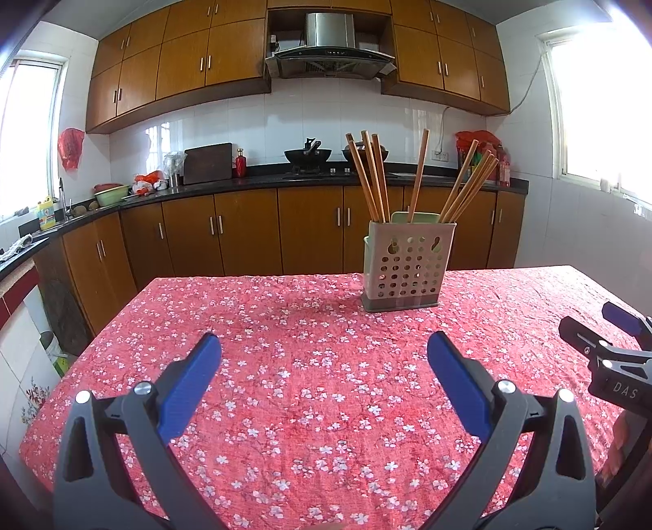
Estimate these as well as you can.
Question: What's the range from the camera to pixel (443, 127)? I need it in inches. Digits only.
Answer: 72.2

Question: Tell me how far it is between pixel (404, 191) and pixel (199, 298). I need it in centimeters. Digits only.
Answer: 137.7

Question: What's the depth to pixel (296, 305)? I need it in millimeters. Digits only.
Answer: 411

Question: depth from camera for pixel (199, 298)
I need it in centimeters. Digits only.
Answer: 42.0

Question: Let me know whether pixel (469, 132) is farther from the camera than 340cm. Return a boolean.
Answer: false

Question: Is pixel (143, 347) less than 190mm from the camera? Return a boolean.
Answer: false

